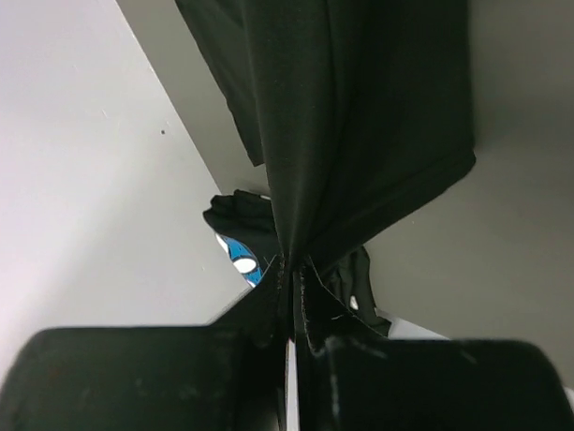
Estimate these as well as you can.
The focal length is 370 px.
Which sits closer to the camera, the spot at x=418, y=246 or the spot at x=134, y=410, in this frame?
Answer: Comparing the spot at x=418, y=246 and the spot at x=134, y=410, the smaller distance from the camera belongs to the spot at x=134, y=410.
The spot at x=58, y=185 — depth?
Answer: The z-distance from the camera to the spot at x=58, y=185 is 0.521 m.
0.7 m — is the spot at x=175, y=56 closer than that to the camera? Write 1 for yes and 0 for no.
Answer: 1
